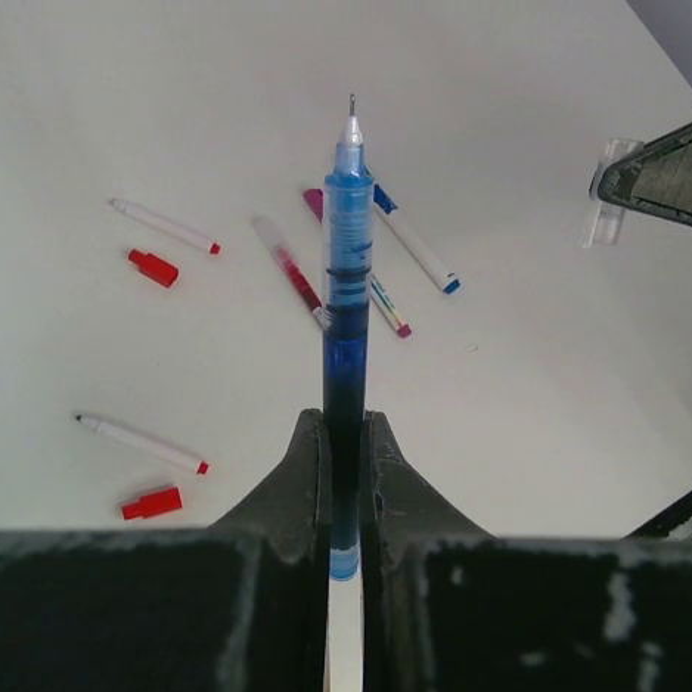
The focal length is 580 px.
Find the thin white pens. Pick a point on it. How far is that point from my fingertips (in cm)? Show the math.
Where the fingertips would meet: at (344, 427), depth ≈ 14.9 cm
Thin white pens: at (164, 226), depth ≈ 41.4 cm
Forward = object depth − fingertip depth = 41.4 − 14.9 = 26.5 cm
Right of the fingertips ≈ -13.4 cm
Down from the fingertips ≈ -11.2 cm
Straight-line distance = √(forward² + right² + down²) = √(26.5² + (-13.4)² + (-11.2)²) = 31.7 cm
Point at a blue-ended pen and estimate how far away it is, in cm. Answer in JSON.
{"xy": [415, 258], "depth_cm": 46.7}
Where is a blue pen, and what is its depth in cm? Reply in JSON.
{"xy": [346, 288], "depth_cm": 11.2}
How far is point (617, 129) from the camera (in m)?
0.600
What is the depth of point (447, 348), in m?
0.445
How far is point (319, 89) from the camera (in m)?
0.508
